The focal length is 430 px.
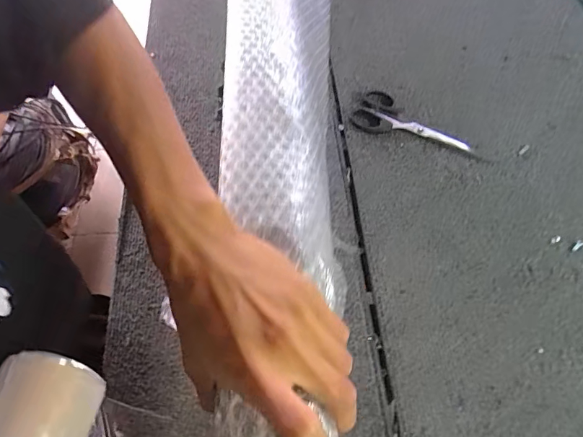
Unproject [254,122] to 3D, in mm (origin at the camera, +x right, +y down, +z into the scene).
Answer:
(-31, -81, 361)

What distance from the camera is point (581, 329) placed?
399 millimetres

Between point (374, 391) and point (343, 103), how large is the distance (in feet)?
1.133

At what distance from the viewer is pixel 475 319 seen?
0.408m

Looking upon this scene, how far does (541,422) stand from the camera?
36.2 centimetres

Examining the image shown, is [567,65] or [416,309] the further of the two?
[567,65]

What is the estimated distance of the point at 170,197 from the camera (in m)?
0.272

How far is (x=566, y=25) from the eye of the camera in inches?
23.88

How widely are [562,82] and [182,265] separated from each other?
55.4 cm

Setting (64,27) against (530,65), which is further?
(530,65)

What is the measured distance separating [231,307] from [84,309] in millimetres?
203

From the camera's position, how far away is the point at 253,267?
0.261 metres

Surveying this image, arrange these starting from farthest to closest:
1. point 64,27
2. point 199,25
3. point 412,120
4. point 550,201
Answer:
1. point 199,25
2. point 412,120
3. point 550,201
4. point 64,27

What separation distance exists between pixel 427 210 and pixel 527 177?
0.121 metres

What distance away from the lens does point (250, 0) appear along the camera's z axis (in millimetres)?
444

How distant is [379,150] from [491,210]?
13.9 centimetres

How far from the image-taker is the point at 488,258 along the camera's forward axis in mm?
436

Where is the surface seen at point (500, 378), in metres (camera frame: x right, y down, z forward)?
(0.186, 0.142, 0.382)

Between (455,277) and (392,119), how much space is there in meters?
0.210

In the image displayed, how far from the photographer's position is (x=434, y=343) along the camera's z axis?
1.312 ft

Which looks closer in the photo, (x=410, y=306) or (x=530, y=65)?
(x=410, y=306)

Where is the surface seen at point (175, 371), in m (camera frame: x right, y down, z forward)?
(-0.107, 0.142, 0.399)

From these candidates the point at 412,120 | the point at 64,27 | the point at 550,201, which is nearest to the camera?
the point at 64,27
